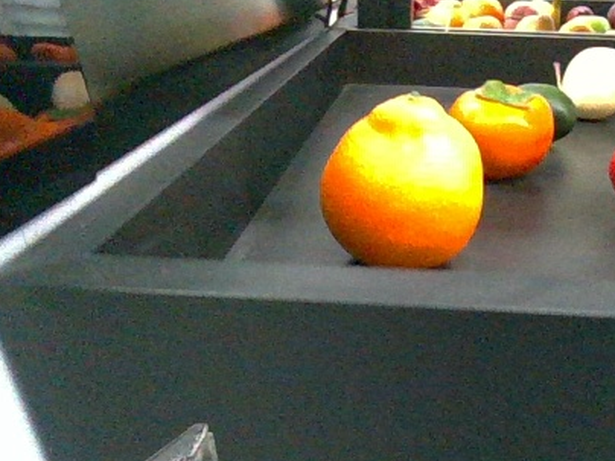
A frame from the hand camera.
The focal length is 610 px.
distance, fingertips to the orange (metres)	0.20
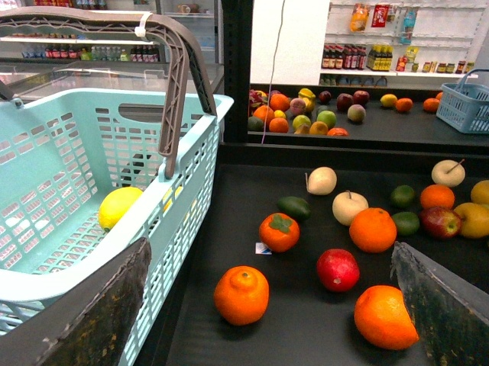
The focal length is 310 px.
distance, fingertips to the light-blue basket at pixel x=46, y=279 (metres)	0.13
